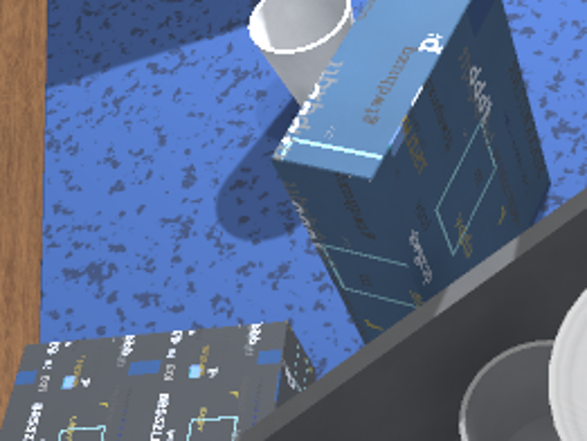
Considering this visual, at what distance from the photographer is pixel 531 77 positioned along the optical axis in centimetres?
94.2

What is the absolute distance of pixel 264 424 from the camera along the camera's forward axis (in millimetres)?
691

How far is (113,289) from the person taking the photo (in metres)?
0.95

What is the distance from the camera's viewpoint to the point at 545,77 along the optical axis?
0.94 m

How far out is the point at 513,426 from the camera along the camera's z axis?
2.499 feet

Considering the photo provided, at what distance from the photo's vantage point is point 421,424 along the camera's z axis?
75.3cm
